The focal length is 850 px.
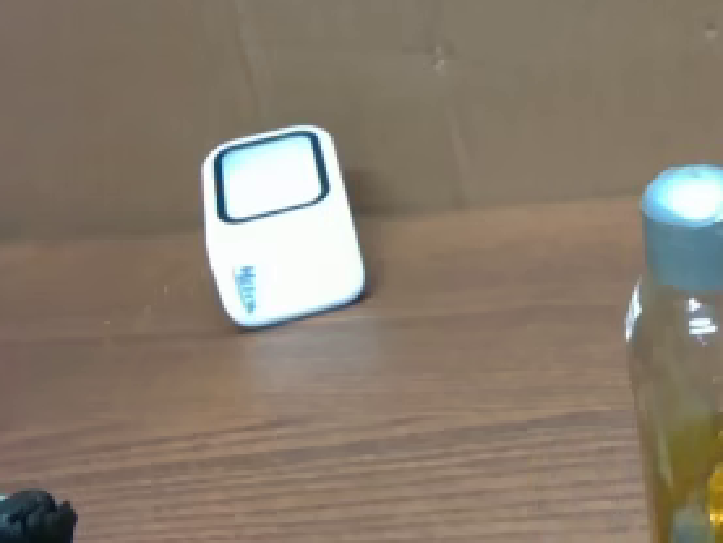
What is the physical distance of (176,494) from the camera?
0.430m

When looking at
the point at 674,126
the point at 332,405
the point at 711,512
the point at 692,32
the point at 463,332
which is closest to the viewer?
the point at 711,512

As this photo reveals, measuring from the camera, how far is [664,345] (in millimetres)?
225

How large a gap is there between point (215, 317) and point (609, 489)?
0.314 m

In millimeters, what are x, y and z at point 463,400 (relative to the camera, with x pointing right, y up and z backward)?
(54, -66, -437)

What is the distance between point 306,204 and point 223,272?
0.065 meters

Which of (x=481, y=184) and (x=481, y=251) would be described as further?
(x=481, y=184)

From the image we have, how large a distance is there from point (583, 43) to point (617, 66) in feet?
0.095

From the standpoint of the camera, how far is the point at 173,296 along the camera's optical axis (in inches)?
24.96

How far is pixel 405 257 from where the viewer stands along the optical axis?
602 millimetres

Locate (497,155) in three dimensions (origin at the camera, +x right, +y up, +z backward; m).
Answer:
(0.103, 0.087, -0.627)

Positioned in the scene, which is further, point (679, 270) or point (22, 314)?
point (22, 314)

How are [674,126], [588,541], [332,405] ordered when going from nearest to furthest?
[588,541]
[332,405]
[674,126]

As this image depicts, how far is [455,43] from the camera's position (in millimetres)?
597

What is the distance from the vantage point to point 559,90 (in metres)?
0.587

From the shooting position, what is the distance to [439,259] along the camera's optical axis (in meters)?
0.585

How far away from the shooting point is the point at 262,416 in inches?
18.61

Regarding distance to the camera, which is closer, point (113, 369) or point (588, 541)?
point (588, 541)

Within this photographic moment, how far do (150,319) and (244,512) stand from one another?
234mm

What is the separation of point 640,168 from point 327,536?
1.182ft

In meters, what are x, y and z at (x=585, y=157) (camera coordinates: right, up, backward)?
(0.166, 0.084, -0.604)

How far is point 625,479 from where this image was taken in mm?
356

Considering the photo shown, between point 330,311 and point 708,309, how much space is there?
358 mm
